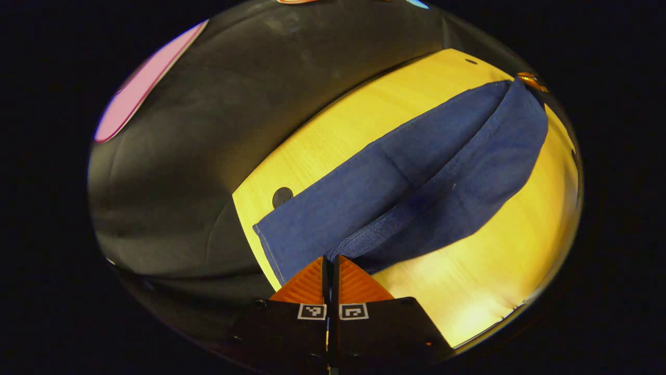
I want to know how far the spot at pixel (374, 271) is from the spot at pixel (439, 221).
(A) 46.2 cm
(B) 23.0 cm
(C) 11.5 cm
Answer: C
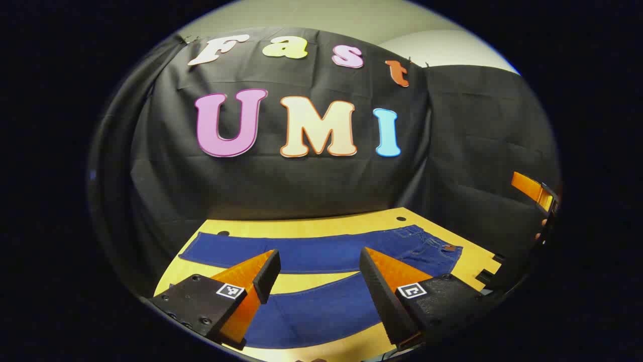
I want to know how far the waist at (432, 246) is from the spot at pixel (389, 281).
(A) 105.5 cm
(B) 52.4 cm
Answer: B
